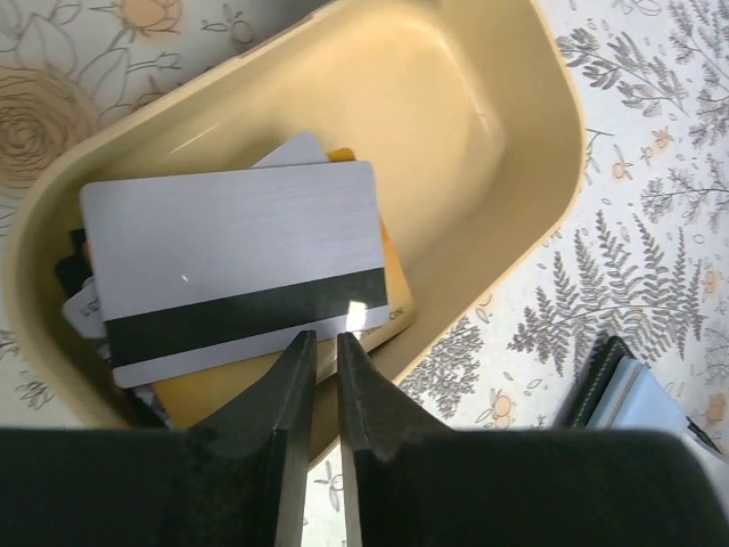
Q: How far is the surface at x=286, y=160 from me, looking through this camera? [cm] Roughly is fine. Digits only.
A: 14
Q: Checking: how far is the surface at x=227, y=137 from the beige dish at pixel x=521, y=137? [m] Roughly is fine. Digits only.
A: 0.12
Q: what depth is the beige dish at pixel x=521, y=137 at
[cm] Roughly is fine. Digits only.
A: 20
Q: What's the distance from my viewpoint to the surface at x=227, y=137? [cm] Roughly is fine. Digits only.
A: 16
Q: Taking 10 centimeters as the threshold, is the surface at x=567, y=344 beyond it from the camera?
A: yes
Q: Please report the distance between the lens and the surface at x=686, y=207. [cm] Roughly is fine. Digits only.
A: 29
